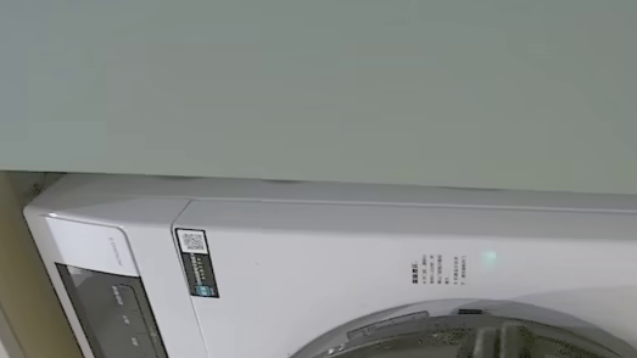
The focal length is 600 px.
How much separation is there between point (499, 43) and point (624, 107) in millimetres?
105

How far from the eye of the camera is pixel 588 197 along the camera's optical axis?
1.527ft

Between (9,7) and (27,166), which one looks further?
(27,166)

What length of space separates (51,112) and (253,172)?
6.01 inches

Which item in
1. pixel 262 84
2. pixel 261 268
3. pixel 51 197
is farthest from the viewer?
pixel 51 197

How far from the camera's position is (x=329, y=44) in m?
0.435

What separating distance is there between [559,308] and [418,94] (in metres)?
0.223

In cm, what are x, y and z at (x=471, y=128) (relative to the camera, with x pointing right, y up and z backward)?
(11.2, 3.8, -43.5)

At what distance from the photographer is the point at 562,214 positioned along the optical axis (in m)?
0.461

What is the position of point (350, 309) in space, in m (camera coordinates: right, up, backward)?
(0.026, -0.114, -0.517)

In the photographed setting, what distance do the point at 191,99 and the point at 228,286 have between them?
0.525 ft

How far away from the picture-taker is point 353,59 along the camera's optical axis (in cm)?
43.5

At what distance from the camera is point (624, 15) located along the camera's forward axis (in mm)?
379

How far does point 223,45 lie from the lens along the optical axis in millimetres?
455

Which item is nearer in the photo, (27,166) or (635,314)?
(635,314)

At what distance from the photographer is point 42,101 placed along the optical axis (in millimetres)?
512

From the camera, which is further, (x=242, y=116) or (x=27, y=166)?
(x=27, y=166)

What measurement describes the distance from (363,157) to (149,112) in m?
0.159

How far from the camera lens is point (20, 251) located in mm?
613

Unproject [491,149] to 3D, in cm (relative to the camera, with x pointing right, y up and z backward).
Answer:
(12.8, 2.3, -43.7)

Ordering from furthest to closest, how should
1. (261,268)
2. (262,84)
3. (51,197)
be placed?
(51,197) > (261,268) > (262,84)

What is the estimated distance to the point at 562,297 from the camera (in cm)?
47.1

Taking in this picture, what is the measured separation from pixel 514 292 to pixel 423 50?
215 mm
